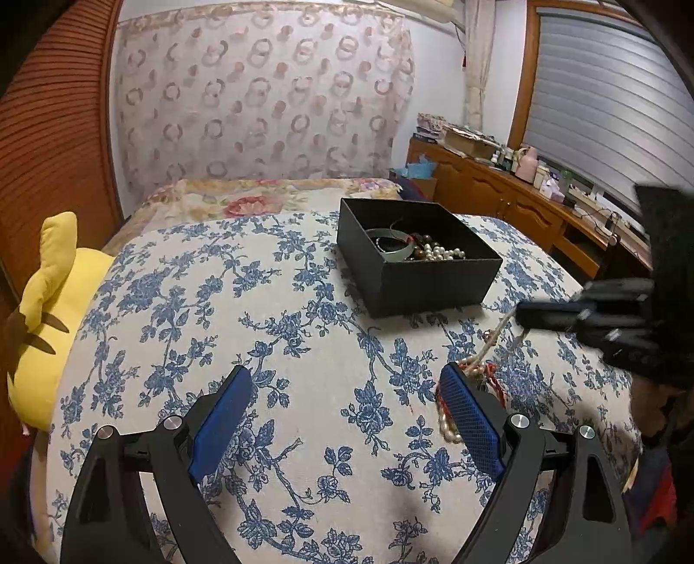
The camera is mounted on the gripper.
Pixel <220, 342> and pixel <327, 444> differ in depth, and the closer of them is pixel <327, 444>.
Pixel <347, 485> and pixel <395, 106> differ in depth, and the closer of them is pixel <347, 485>.
Pixel <225, 223> and pixel <365, 438> differ in depth, and the closer of them is pixel <365, 438>.
The range from the camera to pixel <260, 489> is 111mm.
